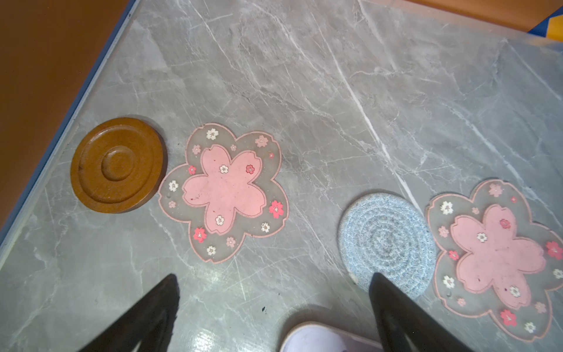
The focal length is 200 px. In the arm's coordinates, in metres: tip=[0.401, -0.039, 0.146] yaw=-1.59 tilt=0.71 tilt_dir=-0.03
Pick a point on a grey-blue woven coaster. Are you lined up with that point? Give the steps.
Grey-blue woven coaster: pixel (386, 242)
Going straight down, the gripper lands at: (271, 252)
Offset right in the picture ≈ 0.127 m
Offset up in the picture ≈ 0.008 m
Picture right, in the arm's axes = (cos(yaw), sin(yaw)) = (cos(-1.59), sin(-1.59)) = (-0.019, -1.000)
Picture up, in the arm's axes = (-sin(yaw), cos(yaw)) = (1.000, -0.019)
Move = offset right × picture right + offset up × picture up = 0.127 × (-0.019, -1.000) + 0.008 × (1.000, -0.019) = (0.006, -0.127) m
Goal = tip + move = (0.401, -0.039) + (0.006, -0.127) = (0.407, -0.166) m
Length of the move = √(0.006² + (-0.127)²) = 0.127 m
Lined up (within 0.02 m)? 0.127 ≥ 0.02, so no
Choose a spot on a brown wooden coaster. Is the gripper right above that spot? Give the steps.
Brown wooden coaster: pixel (118, 166)
Going straight down, the gripper lands at: (271, 252)
Offset right in the picture ≈ -0.187 m
Offset up in the picture ≈ 0.093 m
Picture right, in the arm's axes = (cos(yaw), sin(yaw)) = (cos(-1.59), sin(-1.59)) = (-0.019, -1.000)
Picture up, in the arm's axes = (-sin(yaw), cos(yaw)) = (1.000, -0.019)
Move = offset right × picture right + offset up × picture up = -0.187 × (-0.019, -1.000) + 0.093 × (1.000, -0.019) = (0.097, 0.185) m
Goal = tip + move = (0.401, -0.039) + (0.097, 0.185) = (0.498, 0.146) m
Length of the move = √(0.097² + 0.185²) = 0.209 m
Lined up (within 0.02 m)? 0.209 ≥ 0.02, so no
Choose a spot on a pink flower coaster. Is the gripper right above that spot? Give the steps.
Pink flower coaster: pixel (499, 267)
Going straight down, the gripper lands at: (271, 252)
Offset right in the picture ≈ 0.249 m
Offset up in the picture ≈ -0.016 m
Picture right, in the arm's axes = (cos(yaw), sin(yaw)) = (cos(-1.59), sin(-1.59)) = (-0.019, -1.000)
Picture up, in the arm's axes = (-sin(yaw), cos(yaw)) = (1.000, -0.019)
Move = offset right × picture right + offset up × picture up = 0.249 × (-0.019, -1.000) + (-0.016) × (1.000, -0.019) = (-0.021, -0.249) m
Goal = tip + move = (0.401, -0.039) + (-0.021, -0.249) = (0.380, -0.288) m
Length of the move = √((-0.021)² + (-0.249)²) = 0.250 m
Lined up (within 0.02 m)? 0.250 ≥ 0.02, so no
